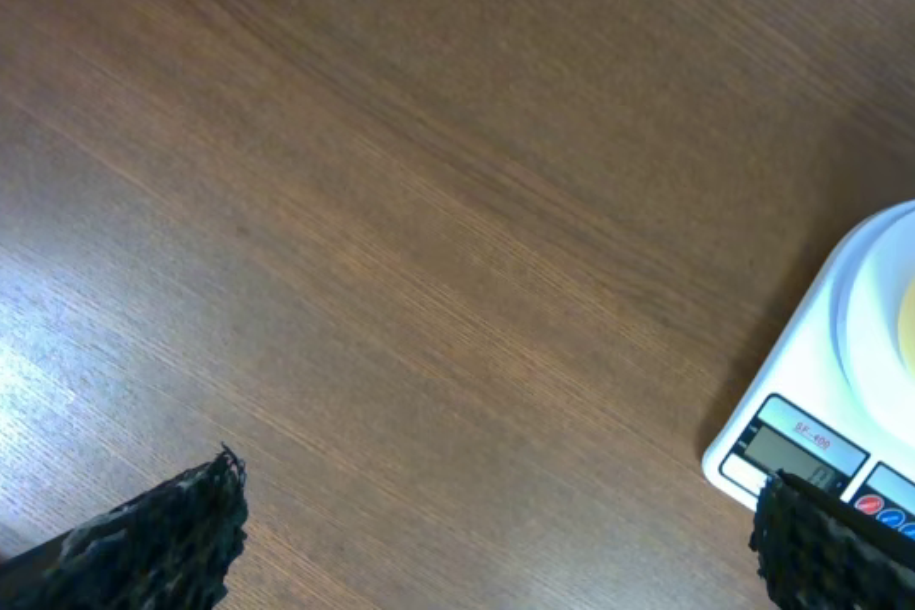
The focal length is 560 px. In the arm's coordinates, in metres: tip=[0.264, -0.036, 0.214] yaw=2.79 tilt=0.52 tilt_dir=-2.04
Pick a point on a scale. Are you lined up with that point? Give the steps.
Scale: at (837, 421)
Where the gripper would land: (483, 386)
Offset right in the picture ≈ 0.198 m
Offset up in the picture ≈ -0.017 m
Picture right, in the arm's axes = (cos(yaw), sin(yaw)) = (cos(2.79), sin(2.79)) = (-0.939, 0.344)
Picture up, in the arm's axes = (-sin(yaw), cos(yaw)) = (-0.344, -0.939)
Move = offset right * picture right + offset up * picture up = 0.198 * (-0.939, 0.344) + (-0.017) * (-0.344, -0.939) = (-0.180, 0.084) m
New position = tip + move = (0.264, -0.036) + (-0.180, 0.084) = (0.084, 0.048) m
Distance to move = sqrt((-0.180)^2 + 0.084^2) = 0.199 m
Lined up (within 0.02 m)? 0.199 >= 0.02, so no
